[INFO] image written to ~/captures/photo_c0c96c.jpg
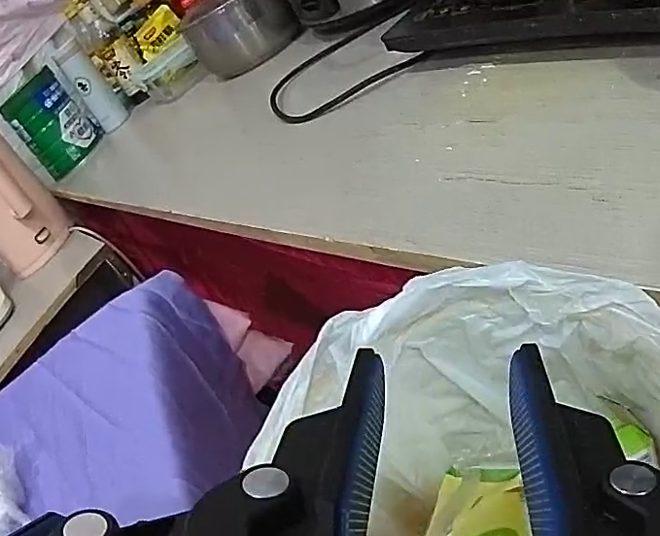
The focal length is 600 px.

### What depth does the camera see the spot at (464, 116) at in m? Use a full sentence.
Measured from the camera, the spot at (464, 116) is 0.436 meters away.

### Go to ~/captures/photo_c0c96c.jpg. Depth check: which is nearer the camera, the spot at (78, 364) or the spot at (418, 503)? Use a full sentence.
Of the spot at (78, 364) and the spot at (418, 503), nearest the camera position is the spot at (418, 503).

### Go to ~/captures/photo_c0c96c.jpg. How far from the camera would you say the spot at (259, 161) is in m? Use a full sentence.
The depth at the spot at (259, 161) is 0.577 meters.

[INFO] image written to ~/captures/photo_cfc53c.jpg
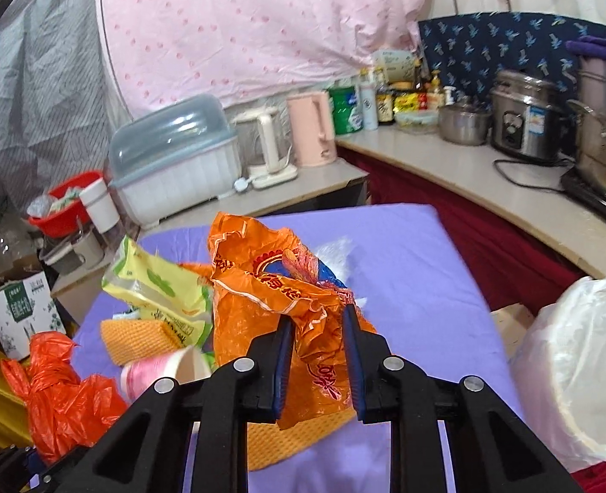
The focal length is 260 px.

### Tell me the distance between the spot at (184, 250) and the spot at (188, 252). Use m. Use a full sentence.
Taking depth into account, the spot at (184, 250) and the spot at (188, 252) are 0.016 meters apart.

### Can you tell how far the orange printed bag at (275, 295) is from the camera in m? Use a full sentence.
The camera is separated from the orange printed bag at (275, 295) by 0.107 meters.

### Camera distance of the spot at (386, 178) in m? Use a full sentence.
From the lens, the spot at (386, 178) is about 0.762 meters away.

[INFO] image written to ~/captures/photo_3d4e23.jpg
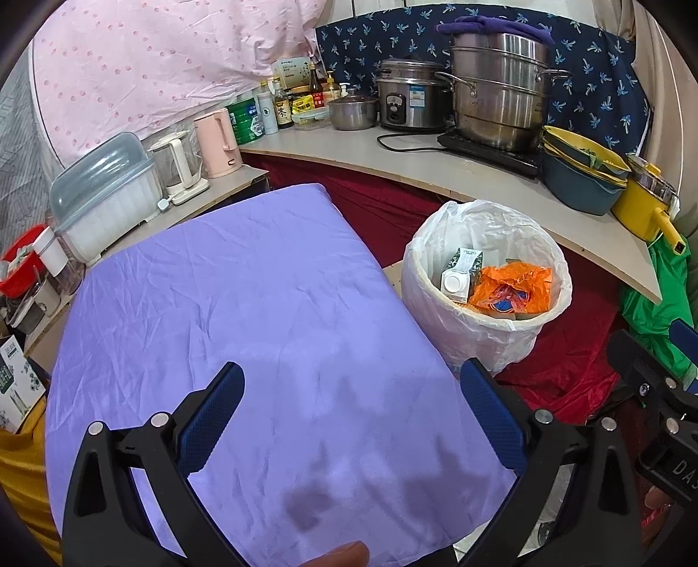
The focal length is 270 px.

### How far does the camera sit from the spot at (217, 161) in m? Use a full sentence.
Relative to the camera, the spot at (217, 161) sits at a depth of 0.794 meters.

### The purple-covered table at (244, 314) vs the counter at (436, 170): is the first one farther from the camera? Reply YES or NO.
NO

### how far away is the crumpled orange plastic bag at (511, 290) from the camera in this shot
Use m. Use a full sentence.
Along the camera's viewing axis, the crumpled orange plastic bag at (511, 290) is 0.352 meters out.

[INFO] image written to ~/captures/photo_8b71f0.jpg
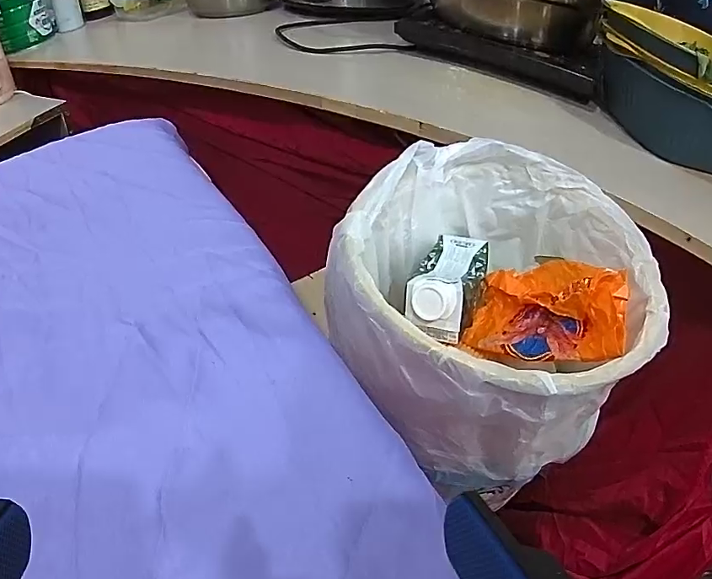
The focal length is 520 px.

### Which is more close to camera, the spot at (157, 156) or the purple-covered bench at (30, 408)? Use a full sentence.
Of the two, the spot at (157, 156) and the purple-covered bench at (30, 408), the one nearest the camera is the purple-covered bench at (30, 408).

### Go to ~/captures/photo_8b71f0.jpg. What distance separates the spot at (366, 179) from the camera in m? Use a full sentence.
The distance between the lens and the spot at (366, 179) is 0.643 meters.

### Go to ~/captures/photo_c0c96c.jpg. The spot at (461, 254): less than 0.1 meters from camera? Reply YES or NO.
NO

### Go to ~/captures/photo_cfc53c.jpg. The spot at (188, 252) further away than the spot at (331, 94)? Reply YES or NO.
NO

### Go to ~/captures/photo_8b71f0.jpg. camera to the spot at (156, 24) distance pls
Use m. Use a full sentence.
The spot at (156, 24) has a depth from the camera of 0.827 meters.

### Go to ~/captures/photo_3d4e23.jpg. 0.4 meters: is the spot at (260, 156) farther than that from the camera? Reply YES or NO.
YES

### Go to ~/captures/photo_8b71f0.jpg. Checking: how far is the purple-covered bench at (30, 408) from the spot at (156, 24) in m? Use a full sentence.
The distance from the purple-covered bench at (30, 408) to the spot at (156, 24) is 0.821 meters.

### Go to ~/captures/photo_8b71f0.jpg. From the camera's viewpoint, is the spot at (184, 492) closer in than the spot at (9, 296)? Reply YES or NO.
YES

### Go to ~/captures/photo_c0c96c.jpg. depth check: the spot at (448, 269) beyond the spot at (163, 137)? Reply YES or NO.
NO

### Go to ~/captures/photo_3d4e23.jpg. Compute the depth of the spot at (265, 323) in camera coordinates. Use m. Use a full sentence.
The distance from the camera to the spot at (265, 323) comes out to 0.326 meters.

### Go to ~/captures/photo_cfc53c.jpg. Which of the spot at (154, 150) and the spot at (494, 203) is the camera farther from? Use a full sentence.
Comparing the spot at (494, 203) and the spot at (154, 150), the more distant object is the spot at (154, 150).

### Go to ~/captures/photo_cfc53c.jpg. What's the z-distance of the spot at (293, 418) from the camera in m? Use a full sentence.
The spot at (293, 418) is at a depth of 0.107 meters.

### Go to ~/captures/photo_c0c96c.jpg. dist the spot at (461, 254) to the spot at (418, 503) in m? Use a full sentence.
Going straight from the spot at (461, 254) to the spot at (418, 503) covers 0.172 meters.

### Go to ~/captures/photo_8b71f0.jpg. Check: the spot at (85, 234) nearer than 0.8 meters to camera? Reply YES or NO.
YES

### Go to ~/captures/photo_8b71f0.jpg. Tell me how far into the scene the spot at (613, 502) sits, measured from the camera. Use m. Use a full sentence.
Looking through the camera, the spot at (613, 502) is about 0.651 meters away.

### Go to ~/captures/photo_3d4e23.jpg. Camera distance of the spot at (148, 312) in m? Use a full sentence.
The z-distance from the camera to the spot at (148, 312) is 0.350 meters.

